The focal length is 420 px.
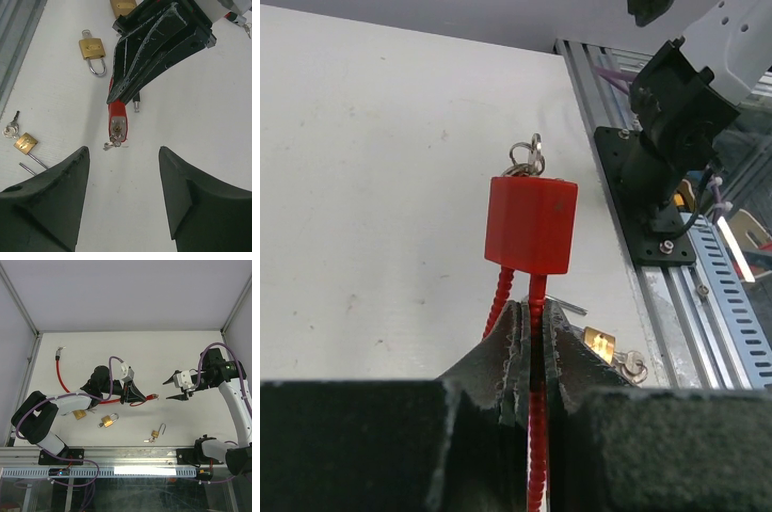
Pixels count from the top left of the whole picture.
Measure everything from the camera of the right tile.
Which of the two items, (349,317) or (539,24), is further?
(539,24)

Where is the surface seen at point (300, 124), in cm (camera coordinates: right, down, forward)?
(-20.7, -12.6, 41.0)

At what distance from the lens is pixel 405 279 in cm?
33.6

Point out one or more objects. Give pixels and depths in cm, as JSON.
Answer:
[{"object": "red lock", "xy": [531, 224], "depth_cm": 13.2}]

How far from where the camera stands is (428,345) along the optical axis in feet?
1.013

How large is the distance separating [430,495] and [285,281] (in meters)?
0.324

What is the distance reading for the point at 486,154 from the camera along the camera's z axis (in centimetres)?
44.0

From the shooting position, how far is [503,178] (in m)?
0.140

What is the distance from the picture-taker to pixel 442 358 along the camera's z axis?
305mm

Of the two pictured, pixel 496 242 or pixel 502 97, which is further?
pixel 502 97

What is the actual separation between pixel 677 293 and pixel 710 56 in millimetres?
205

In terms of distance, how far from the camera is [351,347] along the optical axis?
29.6 cm

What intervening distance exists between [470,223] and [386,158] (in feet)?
0.353

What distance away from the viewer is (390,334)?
1.010ft

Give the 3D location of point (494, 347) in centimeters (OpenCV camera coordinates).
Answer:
(-0.5, 2.2, 9.8)

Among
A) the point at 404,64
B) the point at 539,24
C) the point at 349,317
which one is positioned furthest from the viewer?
the point at 539,24

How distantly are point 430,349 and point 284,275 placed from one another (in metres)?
0.123

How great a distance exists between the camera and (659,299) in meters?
0.382
